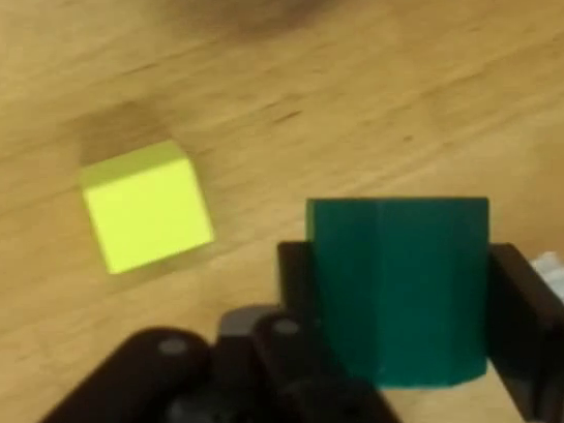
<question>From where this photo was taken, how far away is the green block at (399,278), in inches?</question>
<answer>6.2 in</answer>
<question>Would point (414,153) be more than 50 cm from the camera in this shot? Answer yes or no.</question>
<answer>no</answer>
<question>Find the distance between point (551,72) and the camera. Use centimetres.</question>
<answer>29.9 cm</answer>
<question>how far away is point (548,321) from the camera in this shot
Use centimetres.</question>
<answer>13.4 cm</answer>
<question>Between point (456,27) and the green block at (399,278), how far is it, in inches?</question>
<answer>6.3 in</answer>
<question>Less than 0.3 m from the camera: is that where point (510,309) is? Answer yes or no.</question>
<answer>yes</answer>
